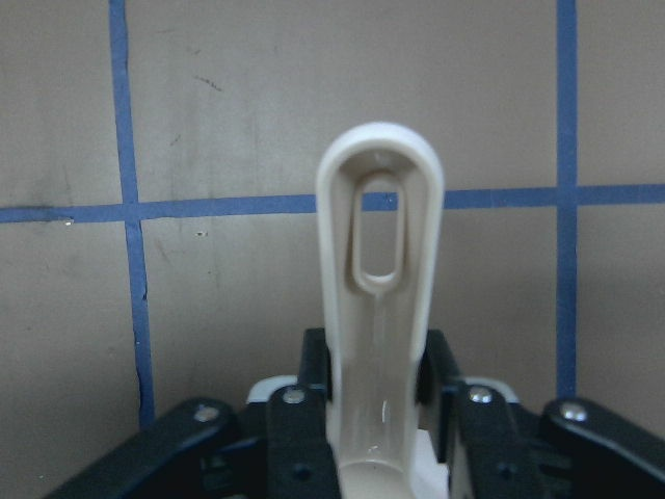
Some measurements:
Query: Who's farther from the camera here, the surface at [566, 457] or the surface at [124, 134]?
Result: surface at [124, 134]
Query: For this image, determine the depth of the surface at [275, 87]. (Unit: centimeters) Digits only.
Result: 26.5
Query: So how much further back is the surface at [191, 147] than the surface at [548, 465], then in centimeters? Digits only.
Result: 17.5
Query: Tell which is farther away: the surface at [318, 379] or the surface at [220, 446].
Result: surface at [318, 379]
